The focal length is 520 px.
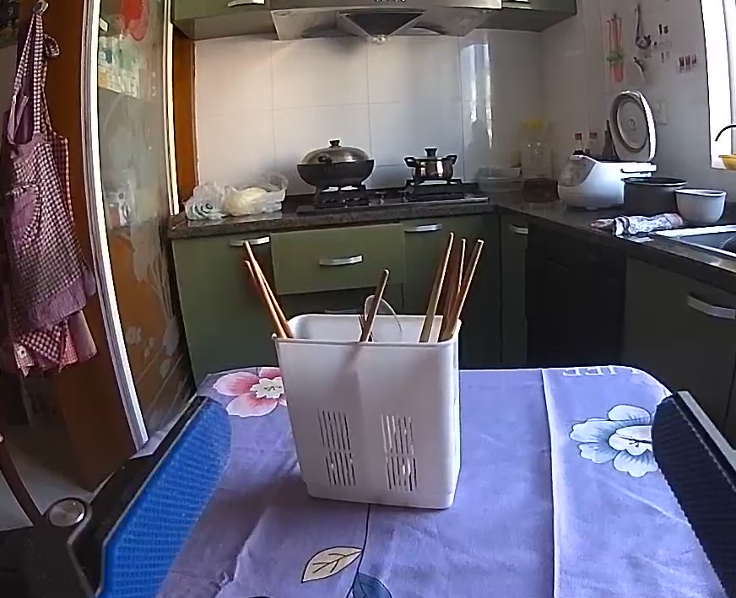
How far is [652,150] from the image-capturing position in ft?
4.936

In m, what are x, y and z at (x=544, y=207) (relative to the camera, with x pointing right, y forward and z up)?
(0.618, 1.732, 0.321)

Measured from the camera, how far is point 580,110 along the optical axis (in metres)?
2.073

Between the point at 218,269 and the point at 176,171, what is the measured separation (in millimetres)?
494

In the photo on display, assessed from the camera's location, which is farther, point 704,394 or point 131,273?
point 131,273

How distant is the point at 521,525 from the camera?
1.240ft

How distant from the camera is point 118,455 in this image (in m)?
1.468

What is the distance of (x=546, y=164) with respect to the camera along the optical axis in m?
2.380

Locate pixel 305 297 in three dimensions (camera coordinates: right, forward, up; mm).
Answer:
(-236, 1943, 5)

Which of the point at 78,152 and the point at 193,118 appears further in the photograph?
the point at 193,118

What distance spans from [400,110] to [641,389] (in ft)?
6.739

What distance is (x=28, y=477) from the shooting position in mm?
1588

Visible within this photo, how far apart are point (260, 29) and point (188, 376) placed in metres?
1.545

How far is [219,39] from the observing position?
2.169m

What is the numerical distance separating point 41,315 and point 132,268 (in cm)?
36.1

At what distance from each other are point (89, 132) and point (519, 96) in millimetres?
2010

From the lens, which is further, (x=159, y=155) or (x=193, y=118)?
(x=193, y=118)

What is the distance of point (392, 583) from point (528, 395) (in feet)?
1.080

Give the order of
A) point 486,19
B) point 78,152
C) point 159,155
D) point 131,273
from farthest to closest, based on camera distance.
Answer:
point 486,19 → point 159,155 → point 131,273 → point 78,152

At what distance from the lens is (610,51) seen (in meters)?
1.817

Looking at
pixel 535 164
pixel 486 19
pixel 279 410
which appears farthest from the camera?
pixel 535 164

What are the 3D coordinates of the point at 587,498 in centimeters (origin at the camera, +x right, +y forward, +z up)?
(18.1, 39.4, -17.5)

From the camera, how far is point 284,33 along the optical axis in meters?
2.077
